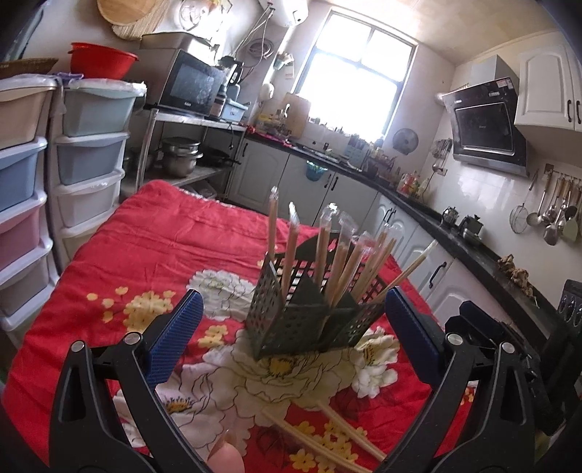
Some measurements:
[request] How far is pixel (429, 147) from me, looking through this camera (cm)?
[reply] 208 centimetres
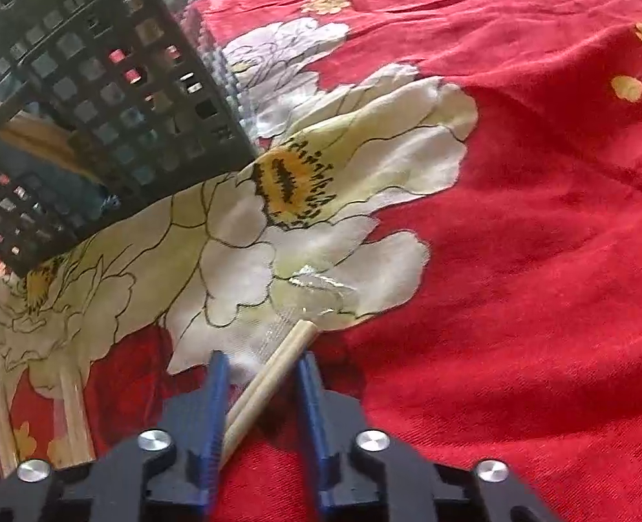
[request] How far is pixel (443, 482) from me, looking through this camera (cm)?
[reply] 7 centimetres
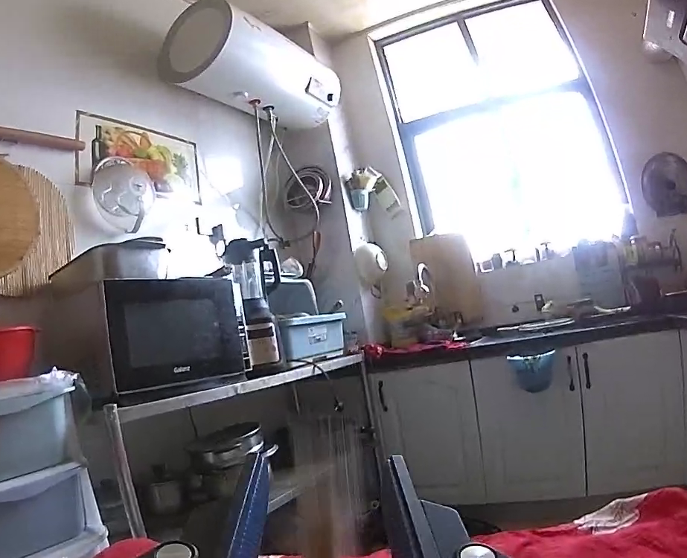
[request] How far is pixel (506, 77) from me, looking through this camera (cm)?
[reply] 233 centimetres
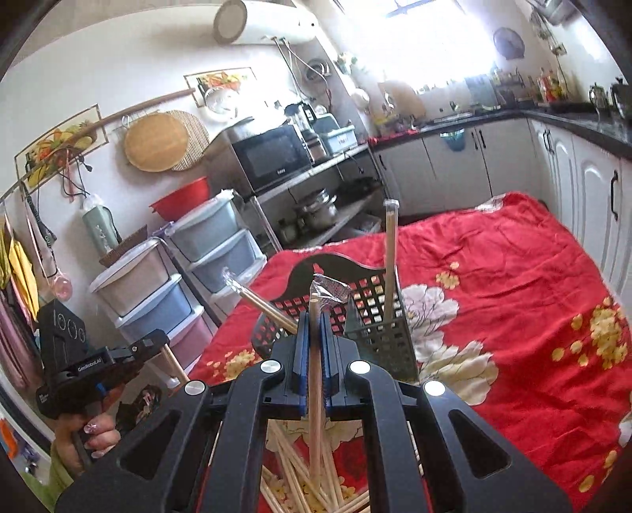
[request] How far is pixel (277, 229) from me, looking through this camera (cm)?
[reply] 146 centimetres
